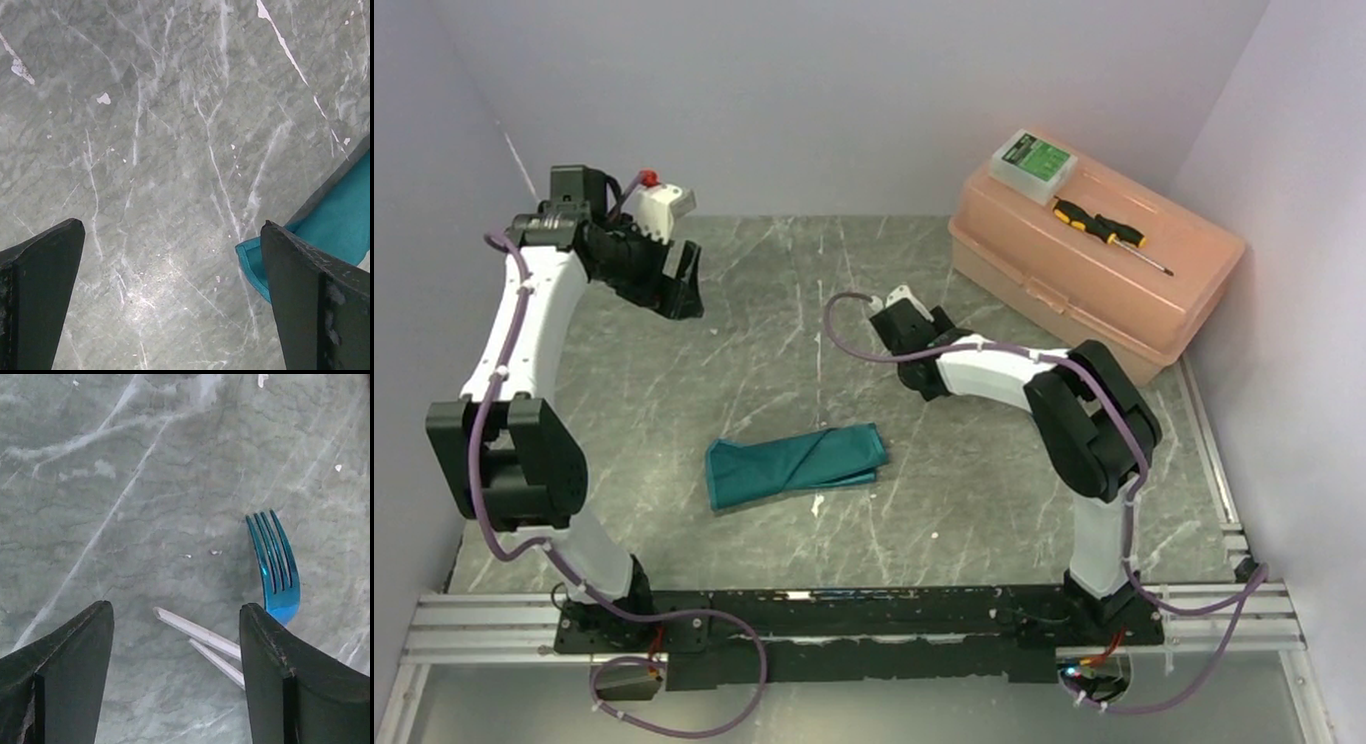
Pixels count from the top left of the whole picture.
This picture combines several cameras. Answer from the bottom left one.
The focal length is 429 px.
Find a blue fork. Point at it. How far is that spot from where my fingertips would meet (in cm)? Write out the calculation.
Where the fingertips would meet: pixel (175, 610), depth: about 14.9 cm
Blue fork: pixel (273, 564), depth: about 20.3 cm
Forward = object depth - fingertip depth = 20.3 - 14.9 = 5.4 cm
Right of the fingertips: about 4.4 cm
Down from the fingertips: about -1.5 cm
Distance = sqrt(forward^2 + right^2 + down^2) = sqrt(5.4^2 + 4.4^2 + (-1.5)^2) = 7.1 cm
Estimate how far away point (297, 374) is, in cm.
20.2
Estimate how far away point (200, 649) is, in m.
0.207
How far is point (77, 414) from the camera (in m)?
0.145
